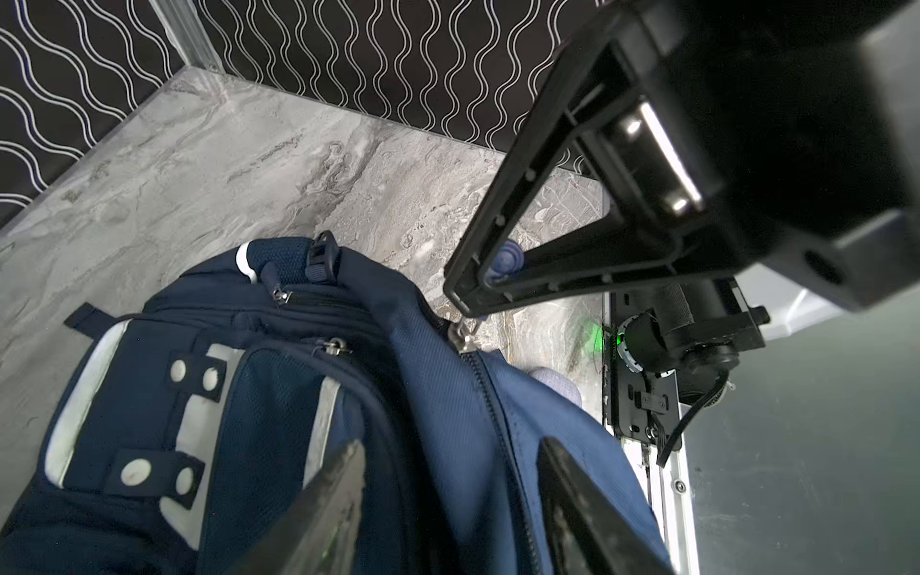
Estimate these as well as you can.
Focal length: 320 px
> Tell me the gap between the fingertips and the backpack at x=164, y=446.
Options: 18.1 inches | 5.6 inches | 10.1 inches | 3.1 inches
10.1 inches
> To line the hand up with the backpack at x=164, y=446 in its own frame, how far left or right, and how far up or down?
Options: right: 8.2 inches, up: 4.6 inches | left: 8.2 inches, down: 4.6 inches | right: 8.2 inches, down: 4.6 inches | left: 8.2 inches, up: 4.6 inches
left: 8.2 inches, down: 4.6 inches
